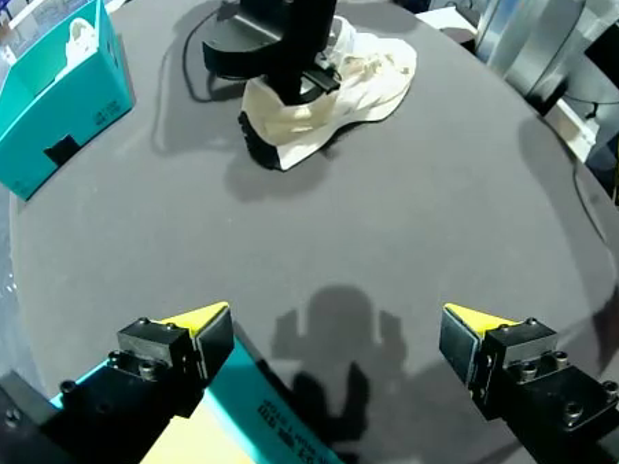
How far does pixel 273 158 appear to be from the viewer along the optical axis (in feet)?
1.19

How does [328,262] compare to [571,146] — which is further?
[571,146]

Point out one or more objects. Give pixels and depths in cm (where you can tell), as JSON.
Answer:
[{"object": "shoebox", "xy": [284, 433], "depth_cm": 19.4}, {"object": "shoe", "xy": [347, 88]}]

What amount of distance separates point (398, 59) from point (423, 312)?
1.094 feet

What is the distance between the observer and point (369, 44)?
1.004 feet

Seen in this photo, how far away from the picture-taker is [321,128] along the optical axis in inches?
13.21

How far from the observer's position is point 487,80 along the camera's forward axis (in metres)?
0.41

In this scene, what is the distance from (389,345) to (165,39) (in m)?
0.69

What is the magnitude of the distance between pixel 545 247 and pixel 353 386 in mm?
317

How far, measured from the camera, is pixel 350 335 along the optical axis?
29.1 centimetres

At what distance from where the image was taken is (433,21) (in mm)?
811

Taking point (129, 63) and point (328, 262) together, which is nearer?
point (328, 262)

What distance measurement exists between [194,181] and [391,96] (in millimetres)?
289

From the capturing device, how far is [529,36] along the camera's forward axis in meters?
0.46

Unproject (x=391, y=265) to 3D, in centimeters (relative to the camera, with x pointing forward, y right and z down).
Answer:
(31.4, 9.1, 3.9)

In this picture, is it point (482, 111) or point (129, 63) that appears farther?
point (129, 63)

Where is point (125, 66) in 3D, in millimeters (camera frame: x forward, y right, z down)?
(451, -408, -329)

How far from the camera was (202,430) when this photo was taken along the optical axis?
0.14 metres
